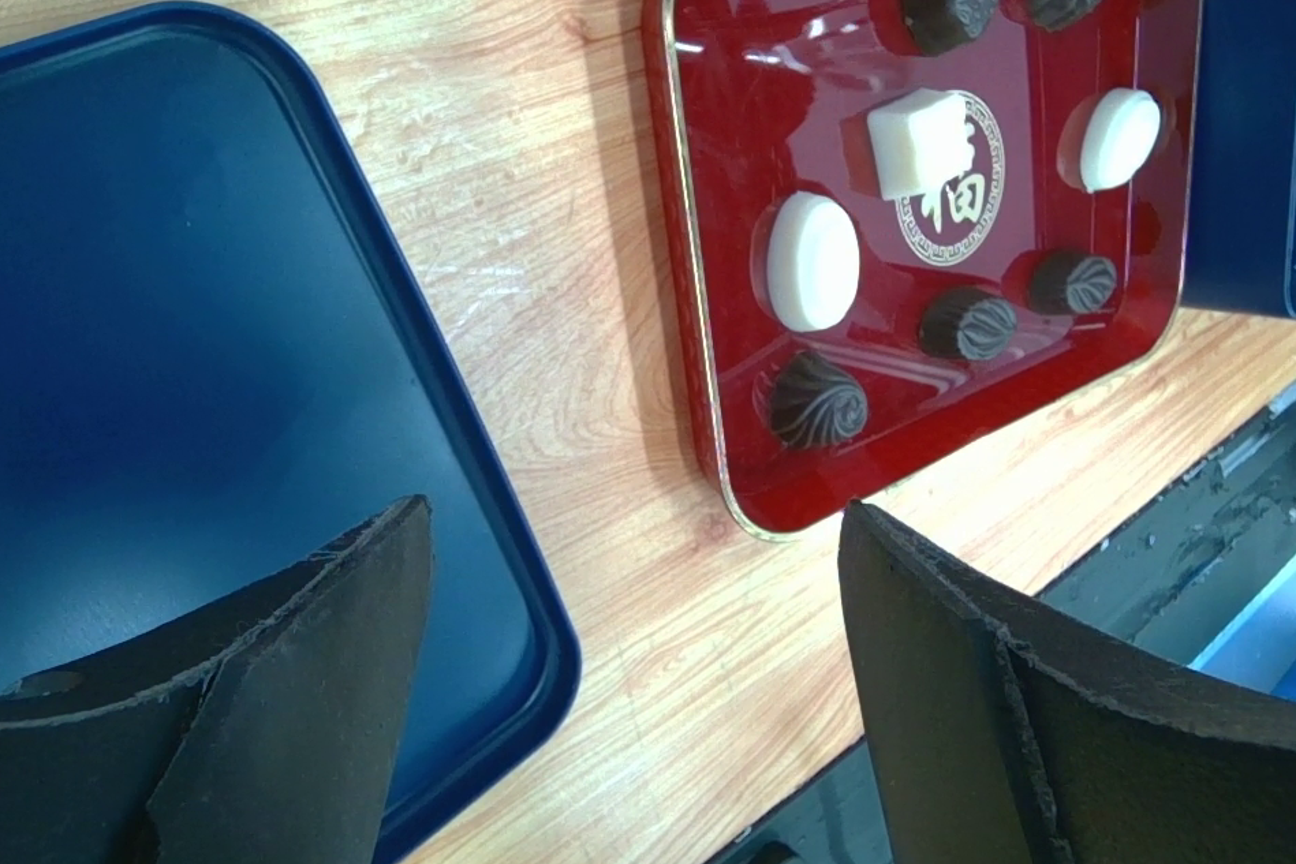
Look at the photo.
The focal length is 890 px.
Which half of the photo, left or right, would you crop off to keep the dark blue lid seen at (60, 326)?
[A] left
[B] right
B
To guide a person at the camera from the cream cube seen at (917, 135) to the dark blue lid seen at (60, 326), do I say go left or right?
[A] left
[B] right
A
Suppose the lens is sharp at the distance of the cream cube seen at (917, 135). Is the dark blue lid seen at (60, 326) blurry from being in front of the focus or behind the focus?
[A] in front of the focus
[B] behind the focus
A
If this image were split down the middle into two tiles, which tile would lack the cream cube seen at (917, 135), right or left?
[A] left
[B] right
A
